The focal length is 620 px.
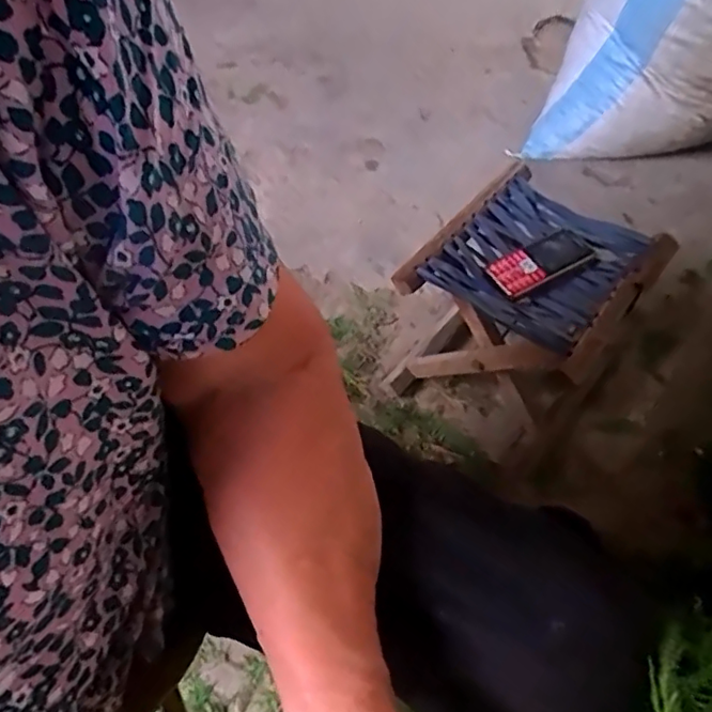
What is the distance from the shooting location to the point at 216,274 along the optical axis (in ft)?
0.811

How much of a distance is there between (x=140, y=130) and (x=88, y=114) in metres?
0.016

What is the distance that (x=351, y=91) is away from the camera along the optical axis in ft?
4.169

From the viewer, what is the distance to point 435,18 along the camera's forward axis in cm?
149.2

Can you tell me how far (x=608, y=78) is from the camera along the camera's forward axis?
103.1 cm

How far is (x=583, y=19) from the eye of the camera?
3.453 feet

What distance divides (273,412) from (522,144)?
994 millimetres

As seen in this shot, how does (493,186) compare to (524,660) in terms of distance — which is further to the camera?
(493,186)

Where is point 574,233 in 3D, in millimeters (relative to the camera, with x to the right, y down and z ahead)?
(259, -145, 730)

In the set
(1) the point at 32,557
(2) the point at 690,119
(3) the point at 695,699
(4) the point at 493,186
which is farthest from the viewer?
(2) the point at 690,119

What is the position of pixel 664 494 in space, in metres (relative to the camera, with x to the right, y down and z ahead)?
(0.401, 0.180, 0.799)

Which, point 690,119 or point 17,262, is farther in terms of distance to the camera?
point 690,119

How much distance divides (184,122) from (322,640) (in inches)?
8.42

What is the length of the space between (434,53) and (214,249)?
1353 millimetres

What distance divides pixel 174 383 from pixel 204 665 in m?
0.485

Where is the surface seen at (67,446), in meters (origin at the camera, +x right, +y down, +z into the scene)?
(-0.111, 0.035, 0.237)

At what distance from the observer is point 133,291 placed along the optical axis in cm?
22.7

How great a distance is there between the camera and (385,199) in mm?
1082

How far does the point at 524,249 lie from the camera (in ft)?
2.381

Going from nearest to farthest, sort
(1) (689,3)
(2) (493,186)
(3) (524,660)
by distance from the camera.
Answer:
(3) (524,660), (2) (493,186), (1) (689,3)

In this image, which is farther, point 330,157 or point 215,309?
point 330,157

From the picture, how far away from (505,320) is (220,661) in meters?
0.482

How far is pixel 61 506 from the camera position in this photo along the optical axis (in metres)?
0.243
